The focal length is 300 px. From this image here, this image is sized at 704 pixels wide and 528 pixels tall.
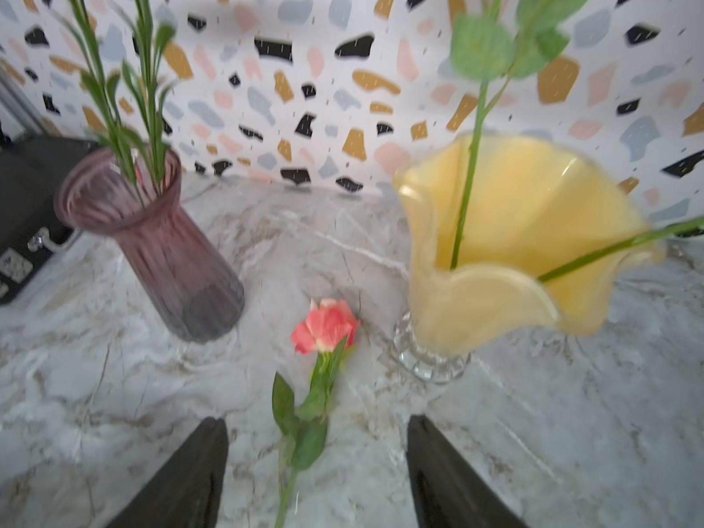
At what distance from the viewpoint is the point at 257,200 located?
0.51m

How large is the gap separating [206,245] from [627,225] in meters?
0.34

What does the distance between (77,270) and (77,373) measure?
6.45 inches

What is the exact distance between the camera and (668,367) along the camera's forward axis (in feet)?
1.27

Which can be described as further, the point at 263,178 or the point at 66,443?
the point at 263,178

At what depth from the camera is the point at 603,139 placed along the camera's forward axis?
0.42 metres

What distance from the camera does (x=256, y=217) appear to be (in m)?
0.49

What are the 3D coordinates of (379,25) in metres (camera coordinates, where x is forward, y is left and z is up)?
(0.358, -0.031, 0.263)

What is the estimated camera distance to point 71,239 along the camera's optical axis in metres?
0.44

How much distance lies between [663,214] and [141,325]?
75.5 cm

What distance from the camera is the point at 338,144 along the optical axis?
486mm

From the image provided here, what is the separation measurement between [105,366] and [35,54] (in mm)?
495

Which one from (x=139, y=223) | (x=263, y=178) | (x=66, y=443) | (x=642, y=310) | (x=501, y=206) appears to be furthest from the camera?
(x=263, y=178)

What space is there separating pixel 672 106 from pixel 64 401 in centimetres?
77.6

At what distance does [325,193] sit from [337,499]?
40.5cm

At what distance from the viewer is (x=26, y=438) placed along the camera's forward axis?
29.8cm

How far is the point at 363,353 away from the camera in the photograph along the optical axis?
374mm

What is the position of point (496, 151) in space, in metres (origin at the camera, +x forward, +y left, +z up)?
(0.236, -0.105, 0.078)

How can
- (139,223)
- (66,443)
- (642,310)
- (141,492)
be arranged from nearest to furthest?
(141,492), (139,223), (66,443), (642,310)

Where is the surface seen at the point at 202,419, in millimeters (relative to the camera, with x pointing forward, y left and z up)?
(323, 171, -165)

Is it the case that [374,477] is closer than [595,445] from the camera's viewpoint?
Yes

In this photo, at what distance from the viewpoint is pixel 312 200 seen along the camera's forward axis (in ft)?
1.69
